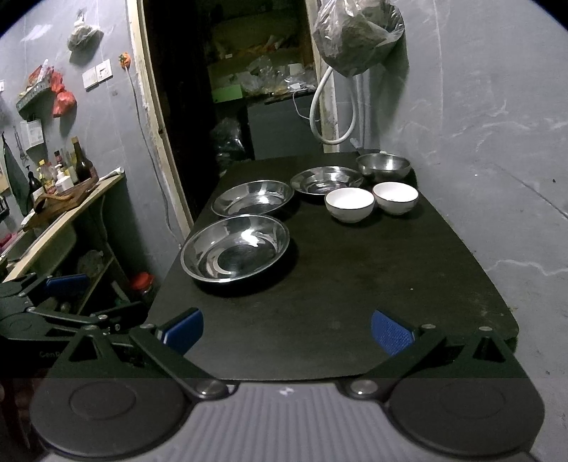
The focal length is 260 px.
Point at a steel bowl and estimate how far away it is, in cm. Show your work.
Pixel: (235, 247)
Edges: (182, 266), (288, 230)
Apparent size = sqrt((288 - 182)^2 + (266 - 230)^2) = 112 px
Actual size ≈ 16.3 cm
Depth = focal length * actual size / apparent size = 260 * 16.3 / 112 = 37.8 cm
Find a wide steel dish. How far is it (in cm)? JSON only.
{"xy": [263, 196], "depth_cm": 55.5}
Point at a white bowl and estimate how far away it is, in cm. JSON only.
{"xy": [359, 201], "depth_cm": 45.2}
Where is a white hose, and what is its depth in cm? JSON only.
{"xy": [346, 135], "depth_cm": 90.1}
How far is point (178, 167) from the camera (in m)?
1.133
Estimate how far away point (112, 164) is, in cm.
100.3
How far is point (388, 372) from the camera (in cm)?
6.0
